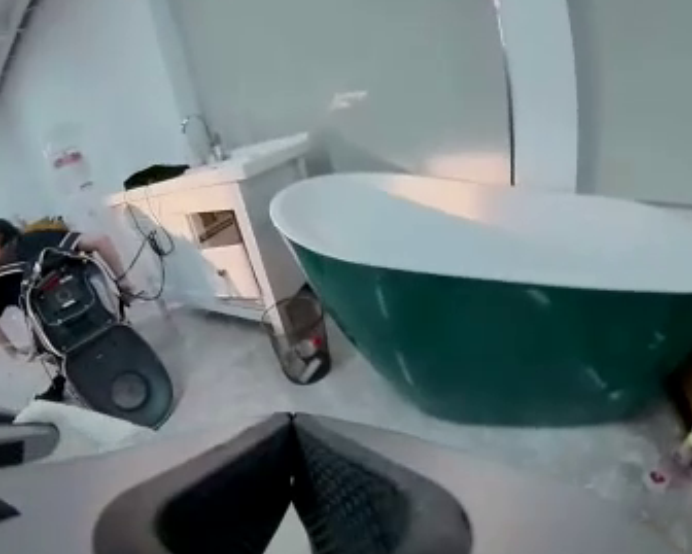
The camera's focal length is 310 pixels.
Which is the far one, the point at (167,155) or the oval bathtub near (509,287)? The point at (167,155)
What depth does the camera see the point at (143,326) at? 1.585 m
Compared with the point at (375,75), is the point at (567,324) closer to the camera? Yes
Estimate how far from the lens the point at (223,283) is. 1.203 m
please estimate depth for the point at (285,320) 1.187 m
I want to know how far the point at (474,1) is from the camera. 0.883 m
